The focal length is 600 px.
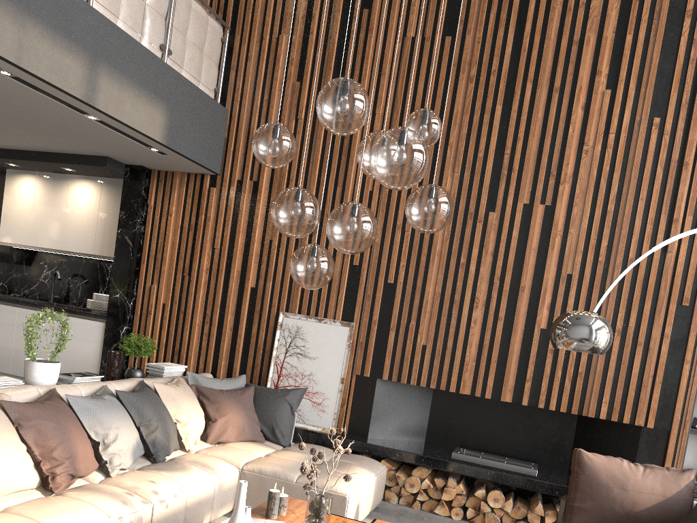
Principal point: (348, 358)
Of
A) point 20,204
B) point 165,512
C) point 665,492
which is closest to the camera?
point 165,512

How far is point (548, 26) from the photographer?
4722 millimetres

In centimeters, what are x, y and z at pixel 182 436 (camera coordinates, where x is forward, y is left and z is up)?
(426, 119, -55)

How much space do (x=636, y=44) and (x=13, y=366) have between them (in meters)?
6.52

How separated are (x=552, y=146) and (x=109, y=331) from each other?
441cm

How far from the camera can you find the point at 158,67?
15.1 ft

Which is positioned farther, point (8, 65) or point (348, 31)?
point (348, 31)

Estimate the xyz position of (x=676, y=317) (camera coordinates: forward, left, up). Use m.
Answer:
(4.51, -2.48, 0.31)

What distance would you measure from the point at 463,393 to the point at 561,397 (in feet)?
2.52

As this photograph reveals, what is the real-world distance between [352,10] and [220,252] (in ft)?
8.00

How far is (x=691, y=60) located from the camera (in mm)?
4428

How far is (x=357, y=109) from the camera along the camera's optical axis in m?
2.36

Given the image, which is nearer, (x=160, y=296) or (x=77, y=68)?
(x=77, y=68)

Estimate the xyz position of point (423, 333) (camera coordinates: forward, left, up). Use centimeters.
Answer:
(507, -64, 21)

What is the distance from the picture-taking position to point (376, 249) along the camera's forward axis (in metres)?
5.19

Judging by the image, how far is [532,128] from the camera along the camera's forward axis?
15.6 feet

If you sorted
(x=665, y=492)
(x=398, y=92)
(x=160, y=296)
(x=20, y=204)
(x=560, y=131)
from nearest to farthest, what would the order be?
(x=665, y=492)
(x=560, y=131)
(x=398, y=92)
(x=160, y=296)
(x=20, y=204)

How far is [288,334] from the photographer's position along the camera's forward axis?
5418 millimetres

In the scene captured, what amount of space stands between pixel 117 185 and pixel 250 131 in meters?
1.60

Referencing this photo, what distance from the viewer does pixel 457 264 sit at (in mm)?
4997

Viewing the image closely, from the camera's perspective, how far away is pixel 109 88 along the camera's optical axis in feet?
13.7

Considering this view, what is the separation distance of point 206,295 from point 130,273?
2.70 feet

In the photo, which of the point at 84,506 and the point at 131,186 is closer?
the point at 84,506
